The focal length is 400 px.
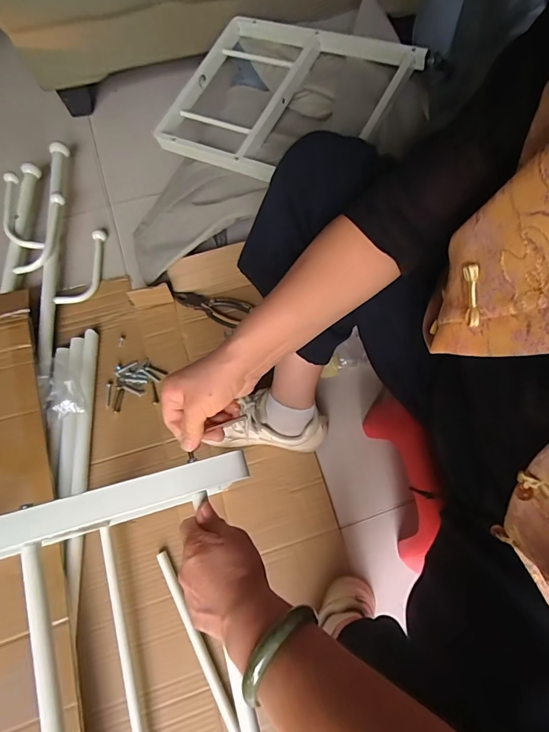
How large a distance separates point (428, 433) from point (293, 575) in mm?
355

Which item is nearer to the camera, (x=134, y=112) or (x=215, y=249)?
(x=215, y=249)

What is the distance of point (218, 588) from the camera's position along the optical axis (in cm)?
32.9

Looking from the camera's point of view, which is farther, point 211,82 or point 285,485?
point 211,82

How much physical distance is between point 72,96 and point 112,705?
121.4cm

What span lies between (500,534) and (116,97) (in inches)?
46.78

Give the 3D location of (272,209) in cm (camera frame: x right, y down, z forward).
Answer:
(-0.1, -19.9, 51.1)

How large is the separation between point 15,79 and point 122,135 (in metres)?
0.26

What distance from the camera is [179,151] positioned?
32.22 inches

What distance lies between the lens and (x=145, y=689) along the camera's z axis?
645 mm

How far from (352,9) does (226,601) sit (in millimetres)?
1119

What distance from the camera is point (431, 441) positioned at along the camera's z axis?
49.4 cm

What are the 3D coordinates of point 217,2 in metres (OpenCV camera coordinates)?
(-0.116, -0.754, 0.834)

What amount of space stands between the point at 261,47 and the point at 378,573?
41.65 inches

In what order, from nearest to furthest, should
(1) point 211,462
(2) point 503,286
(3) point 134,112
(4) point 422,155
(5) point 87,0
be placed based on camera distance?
(2) point 503,286 → (4) point 422,155 → (1) point 211,462 → (5) point 87,0 → (3) point 134,112

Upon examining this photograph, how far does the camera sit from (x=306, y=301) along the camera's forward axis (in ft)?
1.25

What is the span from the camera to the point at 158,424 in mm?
766

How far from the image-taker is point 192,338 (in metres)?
0.83

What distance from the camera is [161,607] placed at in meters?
0.68

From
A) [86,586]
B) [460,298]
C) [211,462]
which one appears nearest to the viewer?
[460,298]

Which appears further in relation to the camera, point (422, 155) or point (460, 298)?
point (422, 155)

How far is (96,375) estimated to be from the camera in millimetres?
800

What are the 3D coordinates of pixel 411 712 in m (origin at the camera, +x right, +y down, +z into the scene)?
(0.075, 0.188, 0.218)
